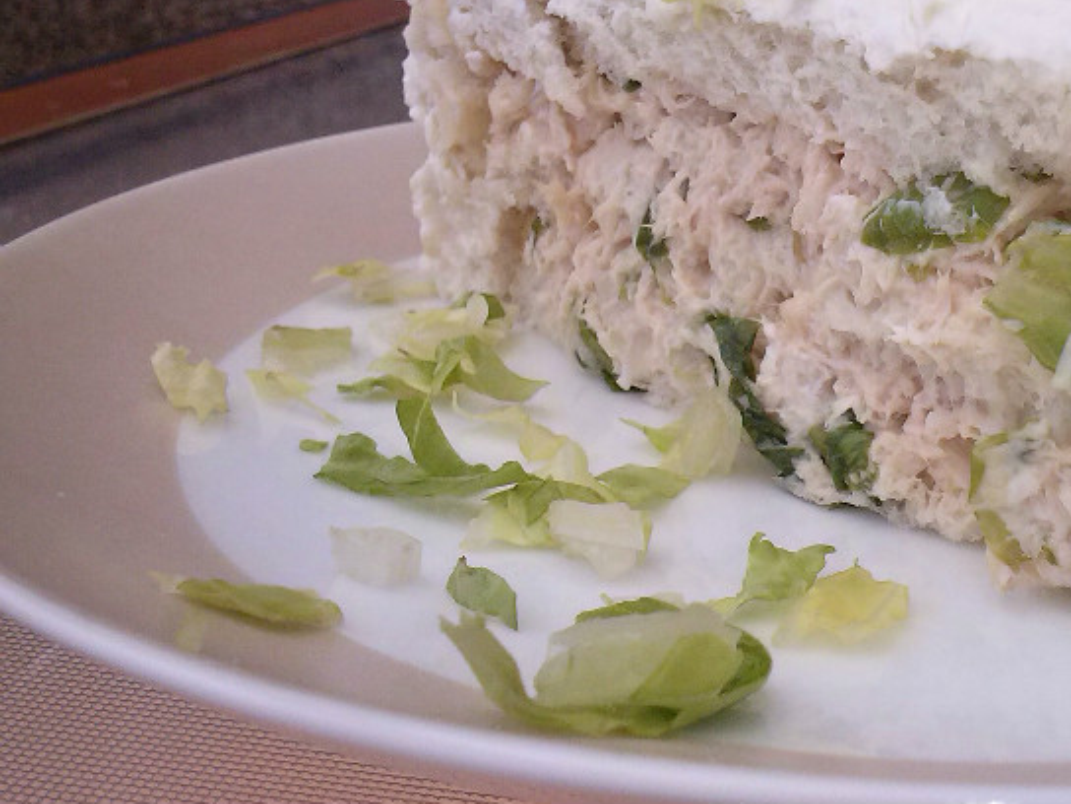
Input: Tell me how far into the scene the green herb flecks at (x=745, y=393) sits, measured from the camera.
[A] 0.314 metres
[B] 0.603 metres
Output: A
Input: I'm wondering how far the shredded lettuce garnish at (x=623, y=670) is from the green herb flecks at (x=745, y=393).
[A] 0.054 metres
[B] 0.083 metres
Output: B
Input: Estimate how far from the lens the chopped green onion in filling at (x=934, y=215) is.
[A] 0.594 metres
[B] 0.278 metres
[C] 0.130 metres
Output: B
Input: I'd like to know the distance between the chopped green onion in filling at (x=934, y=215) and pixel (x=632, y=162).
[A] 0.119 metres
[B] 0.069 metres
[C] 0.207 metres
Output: B
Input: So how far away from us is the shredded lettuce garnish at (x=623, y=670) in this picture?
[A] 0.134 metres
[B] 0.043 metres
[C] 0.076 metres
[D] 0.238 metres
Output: D
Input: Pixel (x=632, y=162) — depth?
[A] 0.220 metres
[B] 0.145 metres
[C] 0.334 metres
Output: C
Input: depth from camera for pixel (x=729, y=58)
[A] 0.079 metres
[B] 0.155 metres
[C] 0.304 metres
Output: C
